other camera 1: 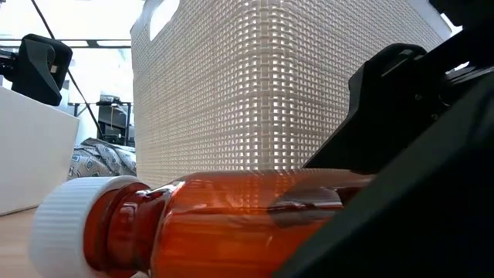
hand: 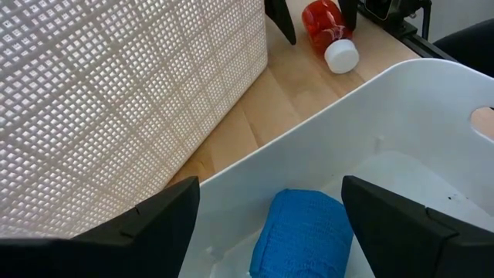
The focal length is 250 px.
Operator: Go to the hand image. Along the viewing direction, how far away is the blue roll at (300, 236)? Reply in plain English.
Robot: Close to 13.3 centimeters.
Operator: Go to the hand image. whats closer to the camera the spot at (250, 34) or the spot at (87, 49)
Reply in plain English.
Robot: Closer: the spot at (87, 49)
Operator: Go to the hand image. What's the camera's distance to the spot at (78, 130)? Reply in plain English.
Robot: 13.8 centimeters from the camera.
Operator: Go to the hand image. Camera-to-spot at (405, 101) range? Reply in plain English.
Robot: That's 16.1 centimeters.
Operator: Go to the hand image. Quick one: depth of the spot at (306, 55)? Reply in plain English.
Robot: Somewhere near 28.9 centimeters.
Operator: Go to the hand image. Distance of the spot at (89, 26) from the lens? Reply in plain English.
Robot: Estimated at 12.3 centimeters.
